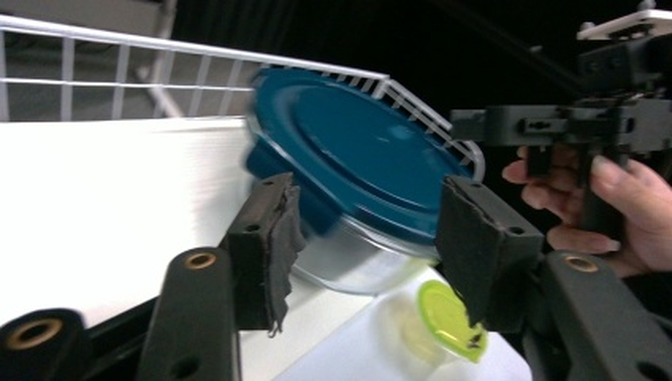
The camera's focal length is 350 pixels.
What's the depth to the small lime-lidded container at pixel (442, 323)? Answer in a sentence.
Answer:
From the viewpoint of this photo, the small lime-lidded container at pixel (442, 323) is 42.1 cm away.
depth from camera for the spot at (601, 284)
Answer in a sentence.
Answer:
The spot at (601, 284) has a depth from the camera of 6.2 cm.
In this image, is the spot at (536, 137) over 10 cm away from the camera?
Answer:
Yep
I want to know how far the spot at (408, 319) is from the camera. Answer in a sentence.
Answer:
In camera coordinates, the spot at (408, 319) has a depth of 47.6 cm.
